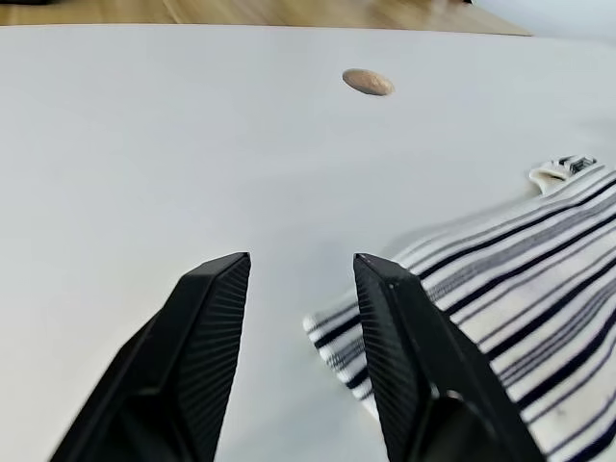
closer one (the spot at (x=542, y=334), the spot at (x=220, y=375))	The spot at (x=220, y=375)
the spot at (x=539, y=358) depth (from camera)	127 millimetres
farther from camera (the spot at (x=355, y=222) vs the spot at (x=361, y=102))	The spot at (x=361, y=102)
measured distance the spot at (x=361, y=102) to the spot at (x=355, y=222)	137 millimetres
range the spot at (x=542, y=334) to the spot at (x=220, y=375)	144 millimetres
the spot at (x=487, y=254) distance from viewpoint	158 millimetres
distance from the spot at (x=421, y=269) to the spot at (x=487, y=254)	42 millimetres
